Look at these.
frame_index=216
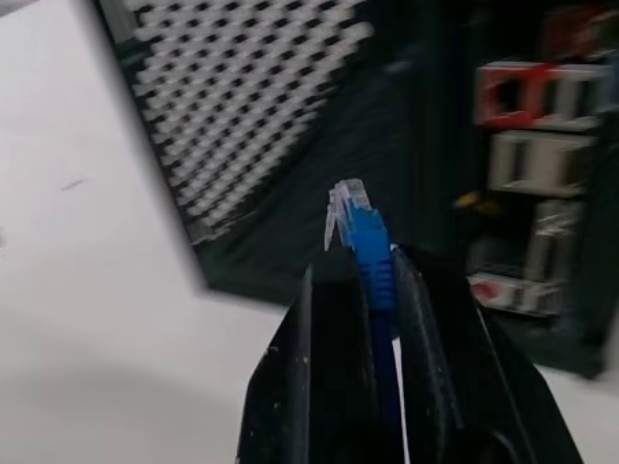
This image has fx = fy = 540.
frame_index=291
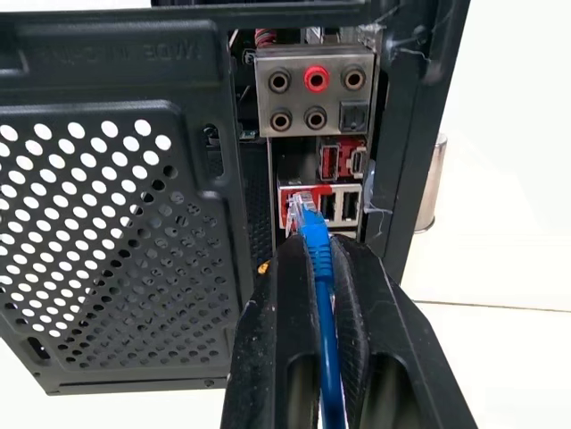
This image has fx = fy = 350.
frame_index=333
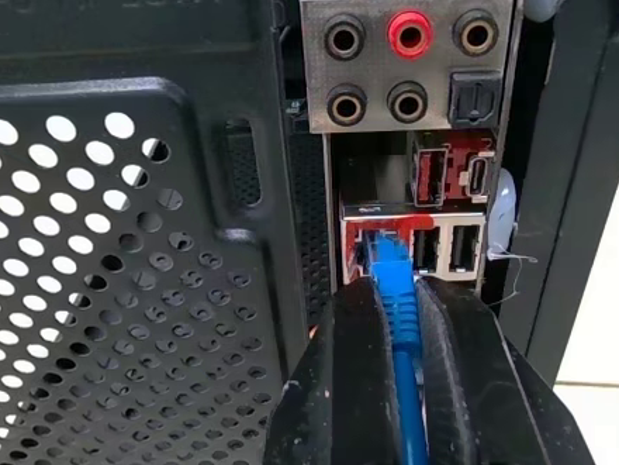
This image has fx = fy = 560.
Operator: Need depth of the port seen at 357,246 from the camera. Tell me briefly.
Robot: It's roughly 0.123 metres from the lens.
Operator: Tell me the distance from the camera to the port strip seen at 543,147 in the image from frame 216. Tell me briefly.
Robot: Roughly 0.162 metres from the viewpoint.
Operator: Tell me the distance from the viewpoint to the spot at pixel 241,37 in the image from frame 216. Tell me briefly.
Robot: 0.176 metres from the camera.
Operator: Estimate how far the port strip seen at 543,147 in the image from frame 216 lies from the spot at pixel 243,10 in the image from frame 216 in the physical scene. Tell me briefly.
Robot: Somewhere around 0.102 metres.
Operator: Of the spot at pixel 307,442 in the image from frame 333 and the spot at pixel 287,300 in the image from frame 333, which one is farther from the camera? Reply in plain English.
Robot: Looks like the spot at pixel 287,300 in the image from frame 333.
